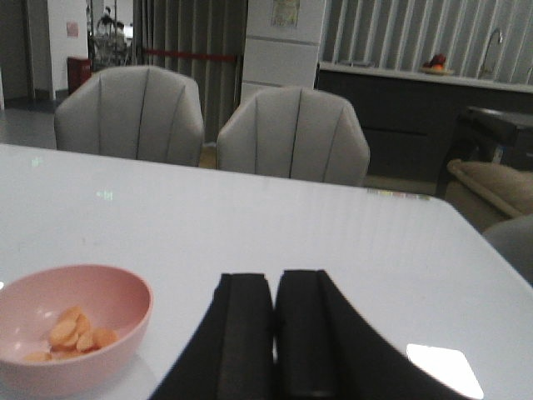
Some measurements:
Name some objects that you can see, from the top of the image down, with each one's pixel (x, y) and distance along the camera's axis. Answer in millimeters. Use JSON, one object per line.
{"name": "gray upholstered chair", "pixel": [137, 112], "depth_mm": 1410}
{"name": "gray upholstered chair", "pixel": [296, 132], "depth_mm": 1353}
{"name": "brown cushion", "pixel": [510, 190], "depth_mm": 1309}
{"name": "gray upholstered chair", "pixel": [513, 237], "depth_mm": 694}
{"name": "pink bowl", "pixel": [117, 298], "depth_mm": 397}
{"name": "orange food piece", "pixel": [72, 313], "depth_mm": 382}
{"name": "orange food piece", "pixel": [82, 326], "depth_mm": 379}
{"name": "orange food piece", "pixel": [64, 329], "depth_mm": 368}
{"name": "orange food piece", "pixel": [102, 337], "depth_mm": 364}
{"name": "orange food piece", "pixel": [85, 342], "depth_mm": 362}
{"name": "orange food piece", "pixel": [74, 353], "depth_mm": 357}
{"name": "orange food piece", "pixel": [35, 356], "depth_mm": 348}

